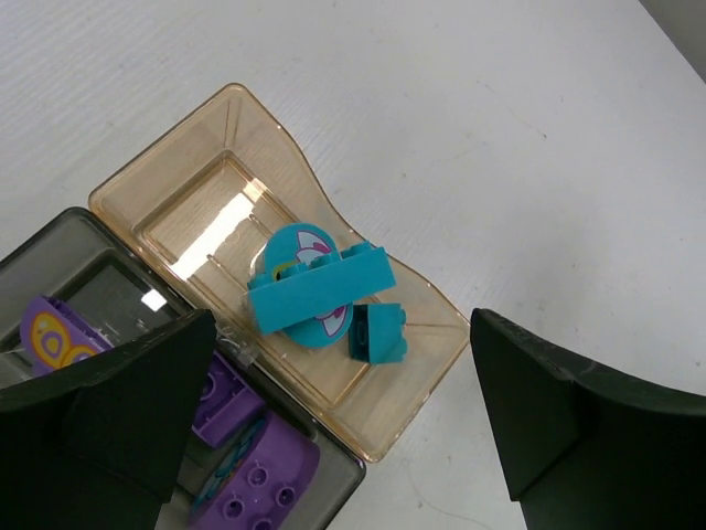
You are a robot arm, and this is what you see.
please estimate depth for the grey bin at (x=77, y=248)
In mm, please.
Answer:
179 mm
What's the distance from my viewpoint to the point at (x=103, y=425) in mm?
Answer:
87 mm
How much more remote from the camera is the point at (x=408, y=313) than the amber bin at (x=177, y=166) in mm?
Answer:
68 mm
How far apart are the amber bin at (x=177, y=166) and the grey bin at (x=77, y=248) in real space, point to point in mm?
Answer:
56 mm
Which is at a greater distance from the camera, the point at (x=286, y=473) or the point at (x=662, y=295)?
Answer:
the point at (x=662, y=295)
